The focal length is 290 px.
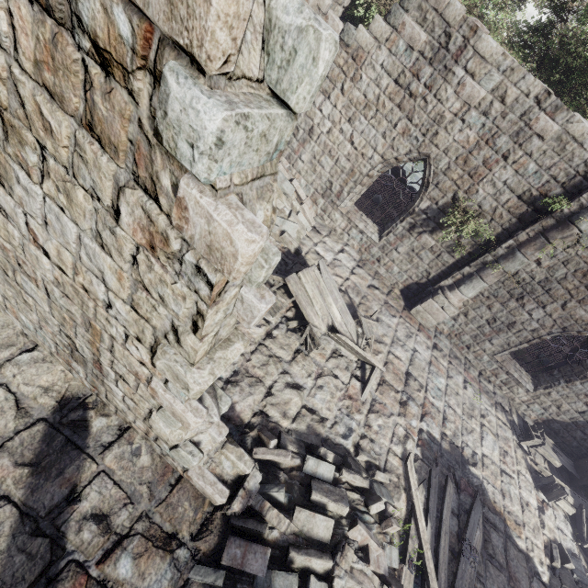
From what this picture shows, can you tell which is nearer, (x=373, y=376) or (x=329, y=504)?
(x=329, y=504)

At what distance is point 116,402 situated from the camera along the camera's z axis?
4.49m

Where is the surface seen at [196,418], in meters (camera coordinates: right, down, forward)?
(-1.09, 1.38, 3.27)

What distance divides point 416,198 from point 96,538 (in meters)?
11.4

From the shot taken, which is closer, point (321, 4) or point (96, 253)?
point (96, 253)

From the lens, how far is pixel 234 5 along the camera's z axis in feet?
3.51

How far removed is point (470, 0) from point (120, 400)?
14101 millimetres

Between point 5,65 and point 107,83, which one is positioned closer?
point 107,83

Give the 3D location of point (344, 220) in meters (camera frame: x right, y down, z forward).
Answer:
(1.97, -2.91, 11.55)

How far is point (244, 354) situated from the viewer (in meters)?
6.73

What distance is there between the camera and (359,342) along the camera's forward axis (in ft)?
29.3

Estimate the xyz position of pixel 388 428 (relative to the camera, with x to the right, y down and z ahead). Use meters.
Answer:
(2.47, 3.52, 7.70)

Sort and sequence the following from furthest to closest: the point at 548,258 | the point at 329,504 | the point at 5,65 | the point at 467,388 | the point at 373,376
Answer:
the point at 467,388, the point at 548,258, the point at 373,376, the point at 329,504, the point at 5,65

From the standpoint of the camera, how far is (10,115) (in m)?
2.08

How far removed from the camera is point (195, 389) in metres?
2.73

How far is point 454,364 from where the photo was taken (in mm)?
11195

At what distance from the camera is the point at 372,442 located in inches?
284

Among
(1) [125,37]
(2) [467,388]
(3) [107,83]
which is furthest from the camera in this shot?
(2) [467,388]

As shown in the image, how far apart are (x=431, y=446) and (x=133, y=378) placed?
26.4ft

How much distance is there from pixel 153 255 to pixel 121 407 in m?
3.53

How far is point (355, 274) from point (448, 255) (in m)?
3.32

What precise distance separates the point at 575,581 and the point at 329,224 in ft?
42.4

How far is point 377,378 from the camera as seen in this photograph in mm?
8508
